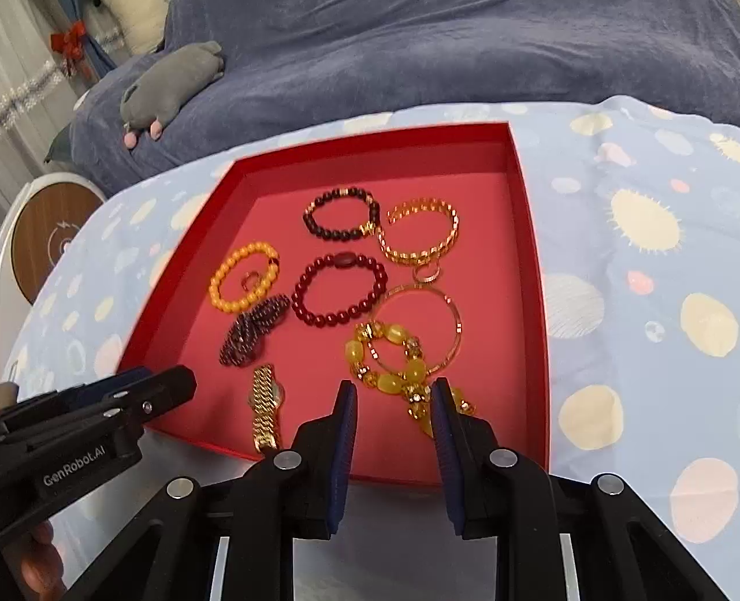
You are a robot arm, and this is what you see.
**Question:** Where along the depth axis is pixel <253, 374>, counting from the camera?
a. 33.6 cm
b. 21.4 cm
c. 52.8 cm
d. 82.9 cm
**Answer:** b. 21.4 cm

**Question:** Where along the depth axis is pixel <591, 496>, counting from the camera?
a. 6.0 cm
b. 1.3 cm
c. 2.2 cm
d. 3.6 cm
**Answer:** a. 6.0 cm

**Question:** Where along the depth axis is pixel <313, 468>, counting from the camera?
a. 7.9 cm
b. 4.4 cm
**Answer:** a. 7.9 cm

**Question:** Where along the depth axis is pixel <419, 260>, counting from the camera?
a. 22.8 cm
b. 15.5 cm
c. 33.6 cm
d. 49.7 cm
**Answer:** a. 22.8 cm

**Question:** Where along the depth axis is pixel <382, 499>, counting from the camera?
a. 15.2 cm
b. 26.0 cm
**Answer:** a. 15.2 cm

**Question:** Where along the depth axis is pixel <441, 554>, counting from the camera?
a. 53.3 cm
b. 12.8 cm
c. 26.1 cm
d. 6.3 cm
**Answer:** b. 12.8 cm

